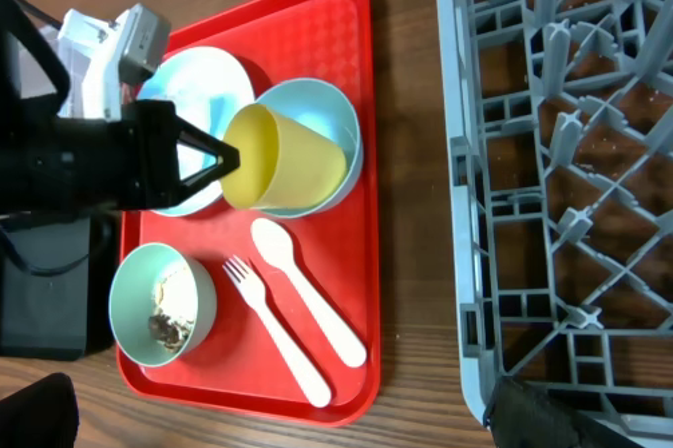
Point the gripper at the pale blue bowl at <307, 99>: going by the camera picture, up or down? Up
Relative to the gripper, how far over to the left or right is the mint green bowl at <155, 258>? Answer in centimeters. 13.3 centimeters left
Along the approach vector, what's the offset from the TCP to the pale blue bowl at <307, 99>? Answer in centimeters. Approximately 32.4 centimeters
how far to the small yellow cup from the fingertips
Answer in centimeters. Approximately 22.7 centimeters
